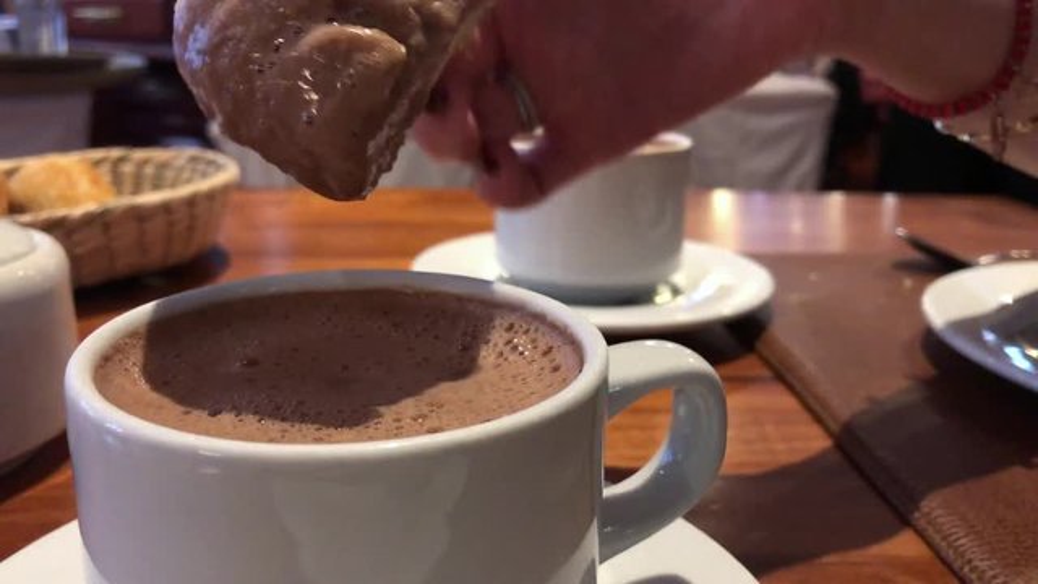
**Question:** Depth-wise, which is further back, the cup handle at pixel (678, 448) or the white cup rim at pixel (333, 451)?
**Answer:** The cup handle

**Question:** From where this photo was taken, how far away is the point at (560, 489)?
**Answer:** Around 26.5 centimeters

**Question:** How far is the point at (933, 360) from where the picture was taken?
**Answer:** Around 37.4 centimeters

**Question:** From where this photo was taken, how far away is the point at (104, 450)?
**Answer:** Around 25.8 centimeters

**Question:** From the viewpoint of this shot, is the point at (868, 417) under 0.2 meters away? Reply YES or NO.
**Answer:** NO

